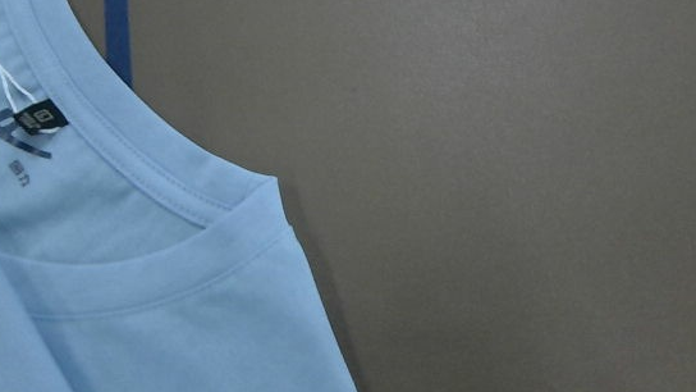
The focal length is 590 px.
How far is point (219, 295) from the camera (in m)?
0.20
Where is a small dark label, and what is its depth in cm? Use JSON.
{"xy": [42, 115], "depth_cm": 23.3}
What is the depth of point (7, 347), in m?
0.20
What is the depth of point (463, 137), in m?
0.22
